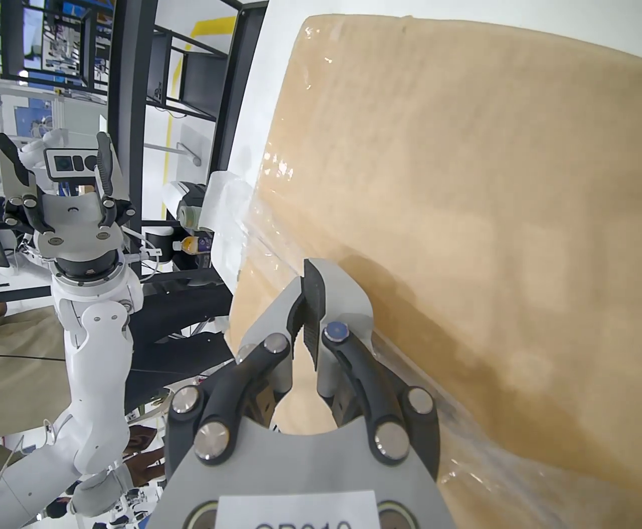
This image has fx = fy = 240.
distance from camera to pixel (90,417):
34cm
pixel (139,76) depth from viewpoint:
42cm
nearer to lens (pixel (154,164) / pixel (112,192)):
pixel (112,192)
